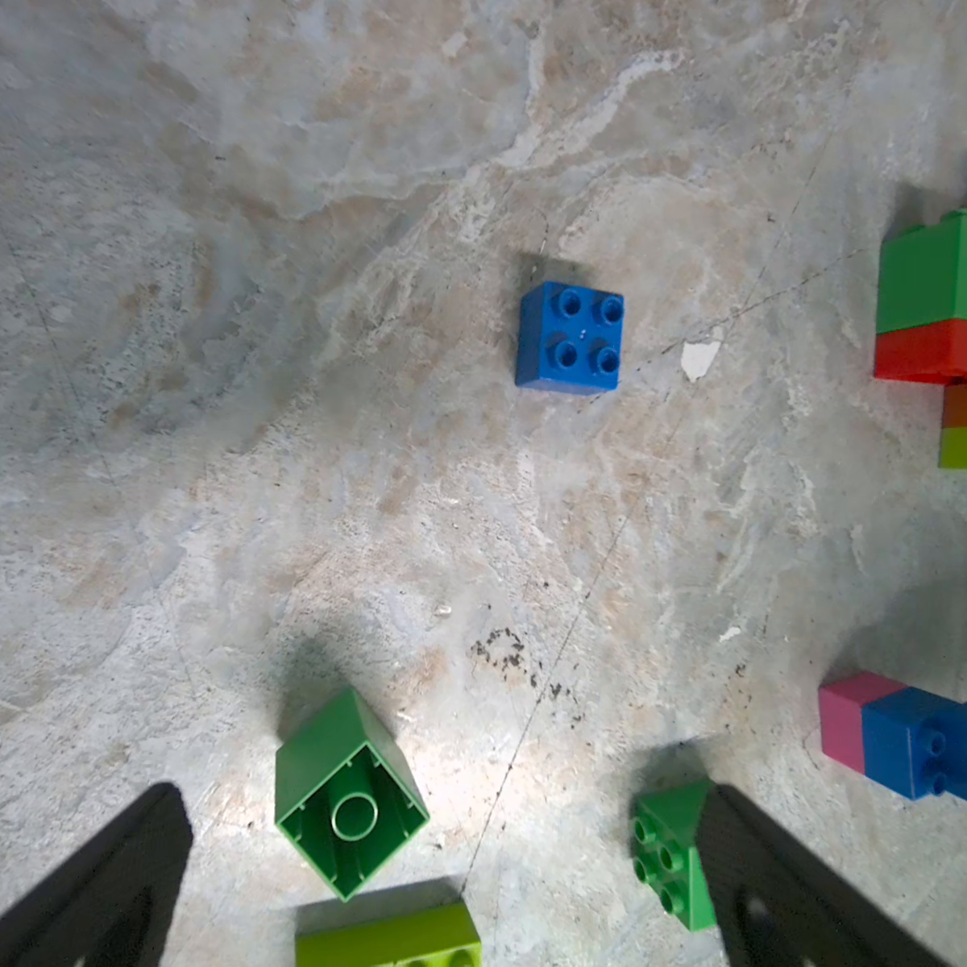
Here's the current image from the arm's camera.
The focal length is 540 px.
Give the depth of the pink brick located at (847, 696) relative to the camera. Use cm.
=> 24.6
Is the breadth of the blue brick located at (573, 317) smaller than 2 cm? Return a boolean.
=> False
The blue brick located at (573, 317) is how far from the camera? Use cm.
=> 18.4
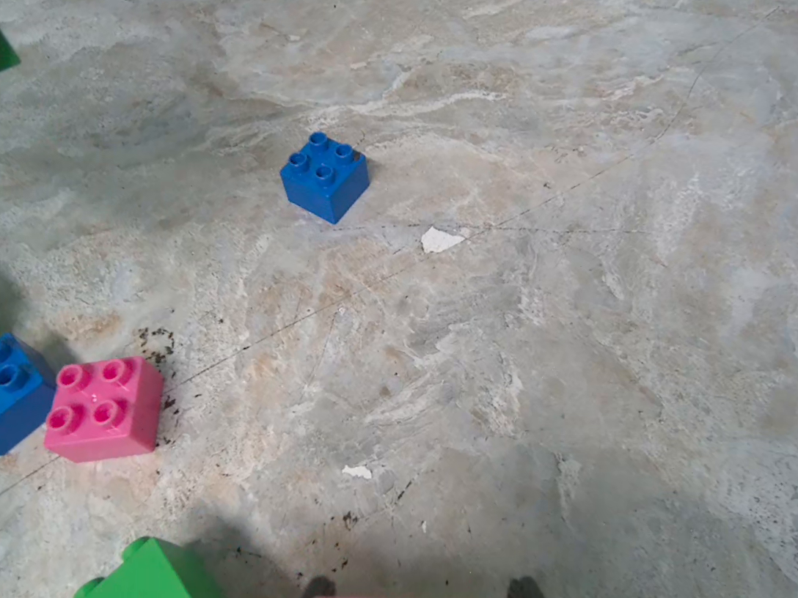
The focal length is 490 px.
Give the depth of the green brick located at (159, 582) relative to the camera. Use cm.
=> 14.5
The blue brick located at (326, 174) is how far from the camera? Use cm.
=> 24.4
